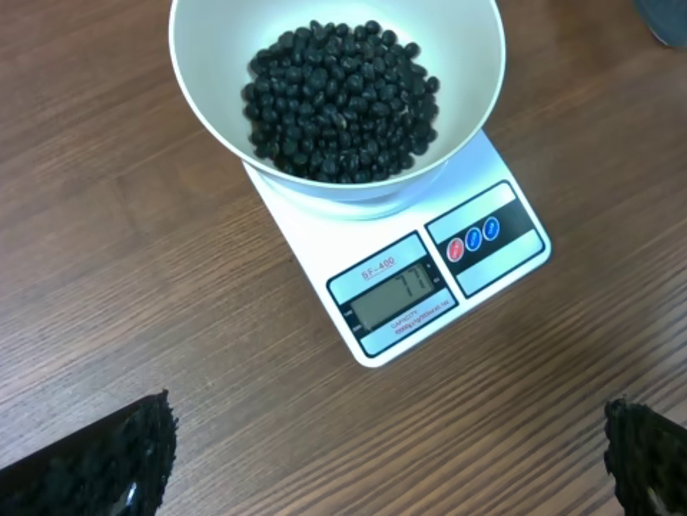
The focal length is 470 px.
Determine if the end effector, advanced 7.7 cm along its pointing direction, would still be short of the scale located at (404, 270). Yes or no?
yes
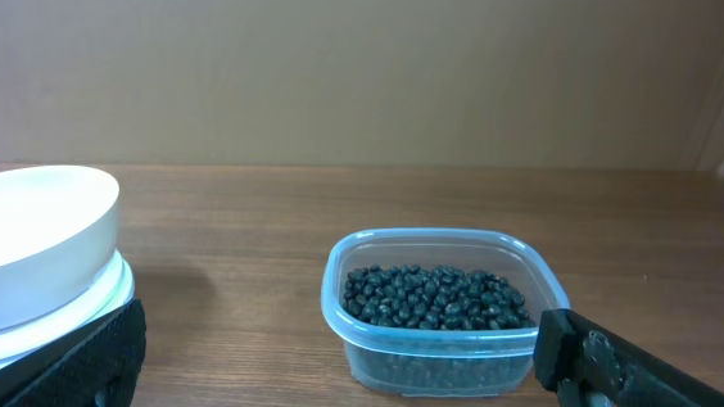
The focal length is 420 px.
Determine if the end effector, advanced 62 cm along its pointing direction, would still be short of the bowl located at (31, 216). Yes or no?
no
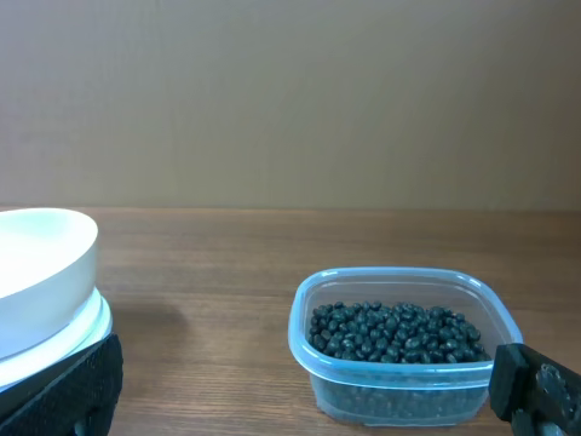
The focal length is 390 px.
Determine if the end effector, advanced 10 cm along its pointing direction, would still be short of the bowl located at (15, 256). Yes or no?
yes
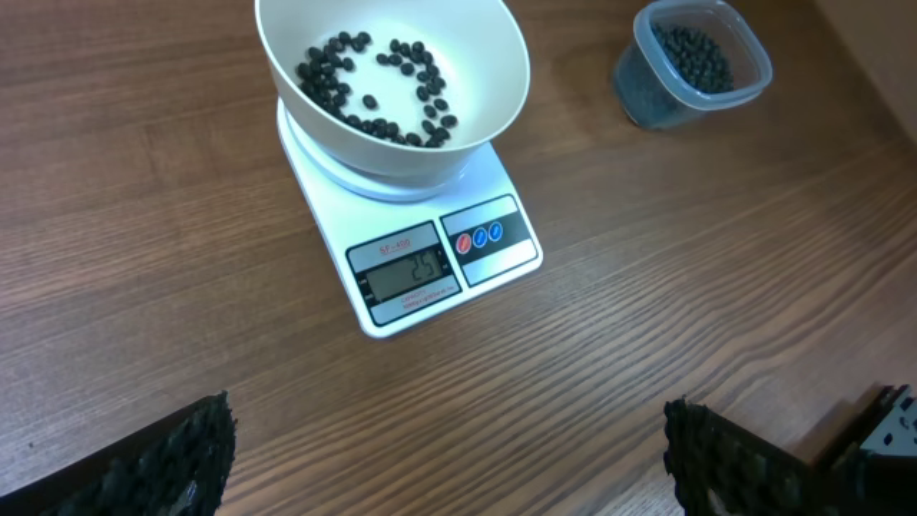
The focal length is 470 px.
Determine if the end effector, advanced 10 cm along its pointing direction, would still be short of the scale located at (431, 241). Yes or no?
yes
